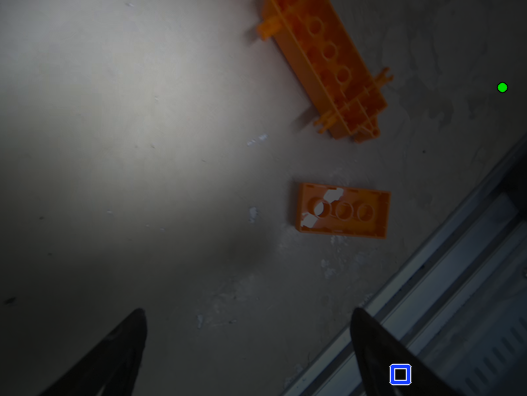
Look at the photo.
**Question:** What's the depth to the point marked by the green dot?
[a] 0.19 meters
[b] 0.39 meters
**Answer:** [a] 0.19 meters

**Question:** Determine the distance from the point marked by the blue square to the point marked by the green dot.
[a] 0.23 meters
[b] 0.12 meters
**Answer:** [a] 0.23 meters

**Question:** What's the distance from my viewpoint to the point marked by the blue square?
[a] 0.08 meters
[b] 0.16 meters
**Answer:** [a] 0.08 meters

